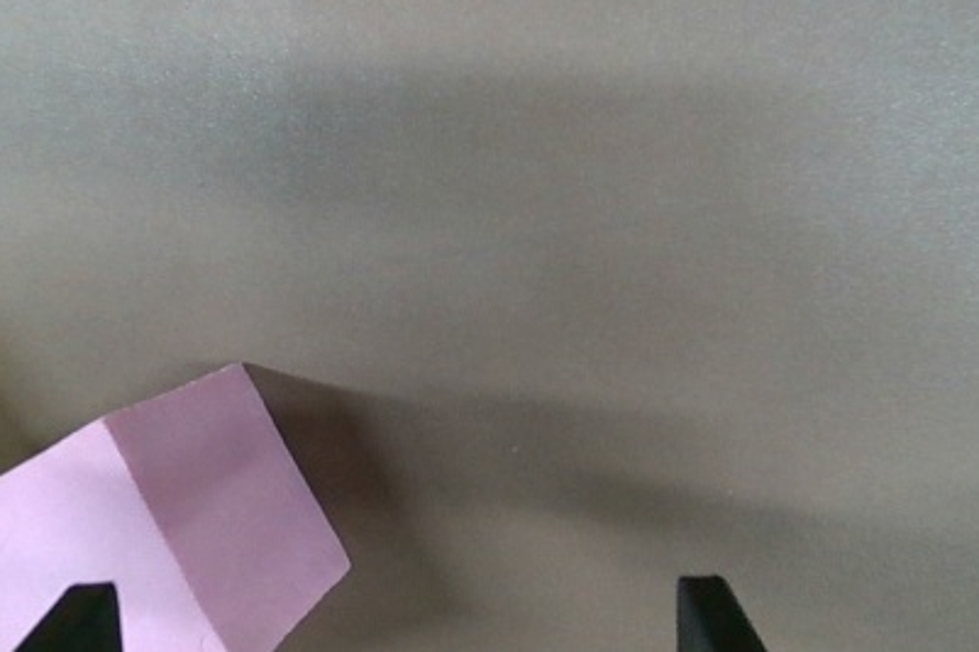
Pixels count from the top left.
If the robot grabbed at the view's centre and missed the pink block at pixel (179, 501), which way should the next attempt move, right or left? Left.
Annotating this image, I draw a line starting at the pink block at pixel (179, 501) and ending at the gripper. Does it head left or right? Right.
